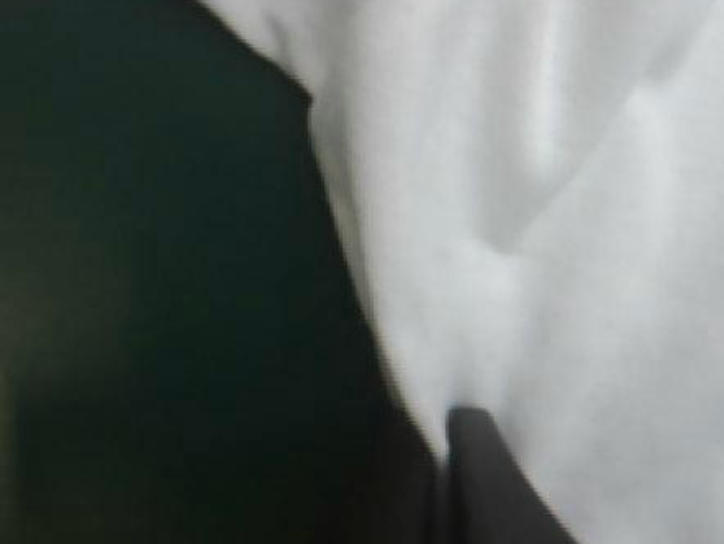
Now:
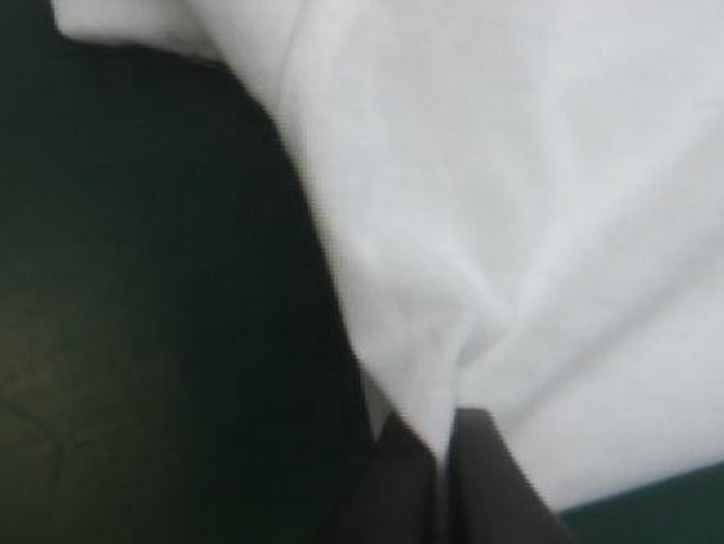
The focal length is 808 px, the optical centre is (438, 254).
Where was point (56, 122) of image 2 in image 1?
out of view
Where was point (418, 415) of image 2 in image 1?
moved
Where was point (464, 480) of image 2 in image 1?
on the gripper
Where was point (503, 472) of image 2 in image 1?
on the gripper
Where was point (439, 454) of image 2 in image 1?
on the gripper
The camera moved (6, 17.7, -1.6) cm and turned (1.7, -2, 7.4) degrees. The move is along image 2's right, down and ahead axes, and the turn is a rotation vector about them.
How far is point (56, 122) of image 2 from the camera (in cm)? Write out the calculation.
Match in image 1: out of view, so can't triangulate
Depth by eye ≈ 14.9 cm
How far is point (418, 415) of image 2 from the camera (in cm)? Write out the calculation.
Match in image 1: it moved, so can't triangulate
Depth by eye ≈ 11.0 cm
